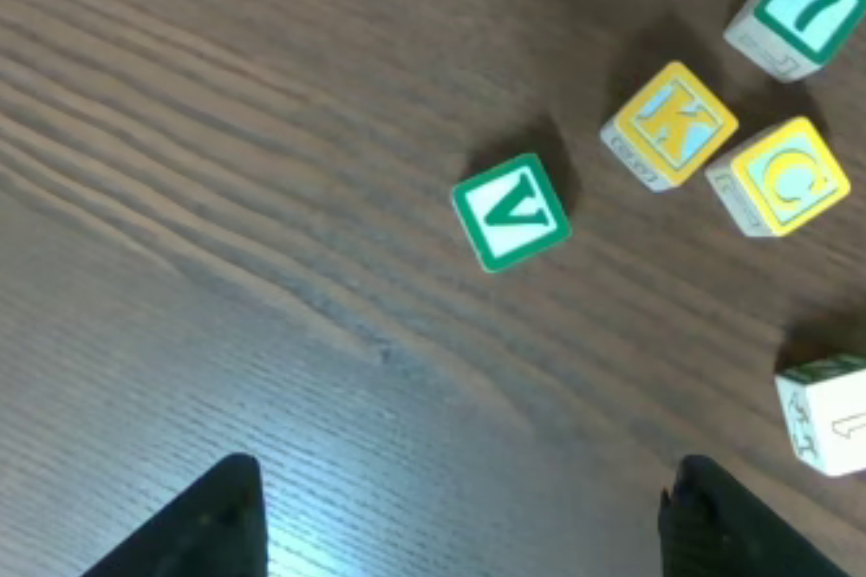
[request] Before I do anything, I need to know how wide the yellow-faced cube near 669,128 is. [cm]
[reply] 3.4 cm
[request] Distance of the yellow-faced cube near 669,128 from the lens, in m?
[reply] 0.271 m
